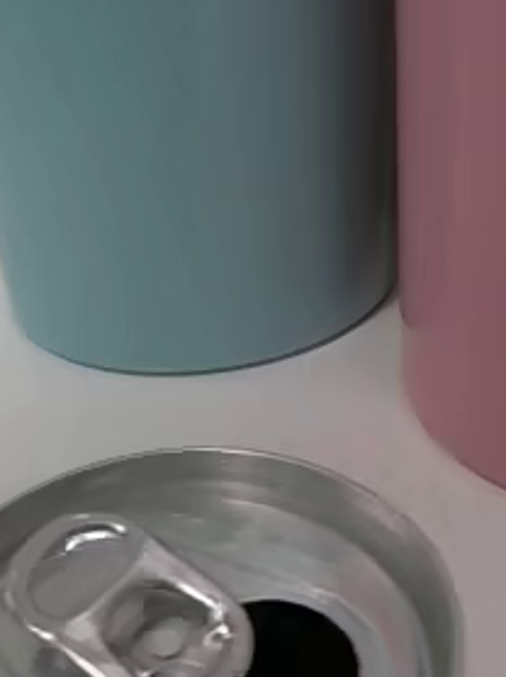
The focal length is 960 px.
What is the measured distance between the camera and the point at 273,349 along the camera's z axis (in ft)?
1.018

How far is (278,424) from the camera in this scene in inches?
11.10

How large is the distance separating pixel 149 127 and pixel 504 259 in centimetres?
10.3

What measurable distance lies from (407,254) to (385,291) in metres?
0.074

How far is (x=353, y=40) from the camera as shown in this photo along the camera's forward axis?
0.904ft

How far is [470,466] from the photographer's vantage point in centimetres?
25.7

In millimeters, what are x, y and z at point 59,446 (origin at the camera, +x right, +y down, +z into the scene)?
(-58, 32, 281)

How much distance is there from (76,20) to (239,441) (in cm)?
12.1

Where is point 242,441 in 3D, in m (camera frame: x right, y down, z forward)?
(-0.003, 0.030, 0.276)

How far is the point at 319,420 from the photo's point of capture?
28.3 cm

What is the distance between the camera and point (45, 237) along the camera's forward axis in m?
0.295

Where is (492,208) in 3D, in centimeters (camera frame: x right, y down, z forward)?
(5.2, -2.8, 22.0)

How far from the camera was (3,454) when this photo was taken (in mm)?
281

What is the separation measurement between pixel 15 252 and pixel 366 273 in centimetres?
11.4

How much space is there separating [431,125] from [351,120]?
0.200 feet

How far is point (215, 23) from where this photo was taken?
0.255 metres

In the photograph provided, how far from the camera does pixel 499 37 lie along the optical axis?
7.92 inches
